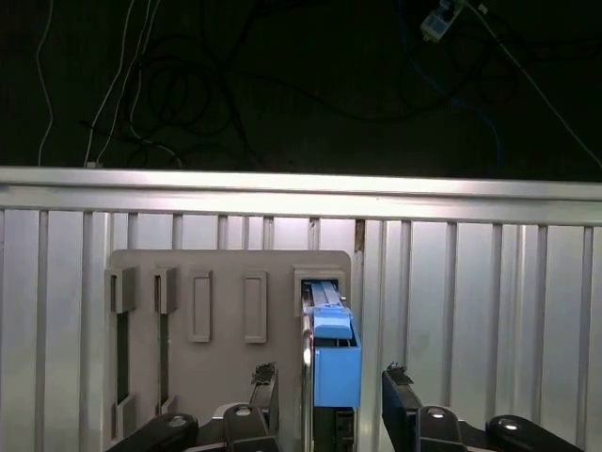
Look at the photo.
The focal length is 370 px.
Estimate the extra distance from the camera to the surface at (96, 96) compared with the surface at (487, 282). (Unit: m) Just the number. 0.852
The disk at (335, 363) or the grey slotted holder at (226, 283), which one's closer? disk
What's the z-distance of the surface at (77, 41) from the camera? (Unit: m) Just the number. 1.177
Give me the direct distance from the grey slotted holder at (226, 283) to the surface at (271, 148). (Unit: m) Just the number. 0.888
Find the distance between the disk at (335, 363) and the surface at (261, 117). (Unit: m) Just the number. 1.075
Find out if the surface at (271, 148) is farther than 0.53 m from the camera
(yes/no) yes
